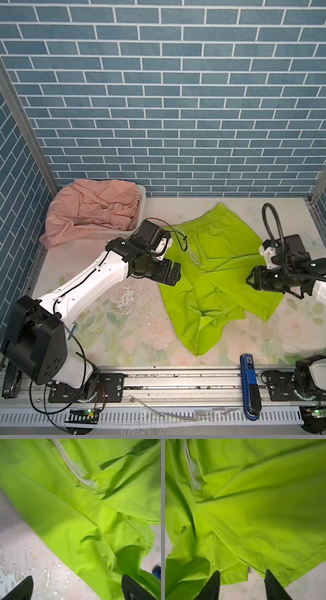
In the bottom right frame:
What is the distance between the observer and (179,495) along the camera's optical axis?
0.230 meters

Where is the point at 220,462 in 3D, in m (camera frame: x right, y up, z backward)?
(-0.054, 0.113, -0.194)

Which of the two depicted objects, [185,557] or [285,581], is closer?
[285,581]

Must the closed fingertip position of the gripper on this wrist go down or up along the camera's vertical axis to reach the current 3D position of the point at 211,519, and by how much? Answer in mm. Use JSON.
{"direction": "up", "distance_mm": 53}

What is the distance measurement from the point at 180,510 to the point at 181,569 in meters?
0.134

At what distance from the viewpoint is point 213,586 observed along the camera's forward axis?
7.0 centimetres

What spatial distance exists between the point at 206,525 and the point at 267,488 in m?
0.161

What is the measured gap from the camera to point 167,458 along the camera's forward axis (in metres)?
0.229

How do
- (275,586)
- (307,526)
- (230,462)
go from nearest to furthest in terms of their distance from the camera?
(275,586)
(307,526)
(230,462)

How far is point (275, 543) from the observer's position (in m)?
0.175

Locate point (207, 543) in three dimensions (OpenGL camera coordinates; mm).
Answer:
(-94, -56, -216)

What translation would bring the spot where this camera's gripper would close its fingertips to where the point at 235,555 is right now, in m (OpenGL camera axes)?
(-0.014, -0.016, -0.088)

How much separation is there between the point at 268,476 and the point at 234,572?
18.9 cm

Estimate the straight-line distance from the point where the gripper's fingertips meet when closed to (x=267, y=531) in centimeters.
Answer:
10.0

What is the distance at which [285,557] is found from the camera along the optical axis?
176 millimetres

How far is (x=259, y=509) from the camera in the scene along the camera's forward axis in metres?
0.175

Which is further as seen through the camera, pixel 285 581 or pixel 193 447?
pixel 193 447

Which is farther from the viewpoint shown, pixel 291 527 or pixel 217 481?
pixel 217 481

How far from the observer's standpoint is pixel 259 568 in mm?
179

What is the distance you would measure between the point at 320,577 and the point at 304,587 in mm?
35

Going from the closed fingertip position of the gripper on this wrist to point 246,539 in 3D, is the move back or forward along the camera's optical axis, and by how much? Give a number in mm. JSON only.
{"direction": "forward", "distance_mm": 88}

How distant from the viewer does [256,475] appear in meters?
0.170

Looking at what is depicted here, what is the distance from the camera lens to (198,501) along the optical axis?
200 mm

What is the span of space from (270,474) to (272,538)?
0.359ft

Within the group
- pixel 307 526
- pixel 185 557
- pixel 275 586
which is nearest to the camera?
pixel 275 586

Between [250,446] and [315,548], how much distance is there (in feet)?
0.696

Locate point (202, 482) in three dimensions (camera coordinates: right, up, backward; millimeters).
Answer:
(-98, 78, -202)
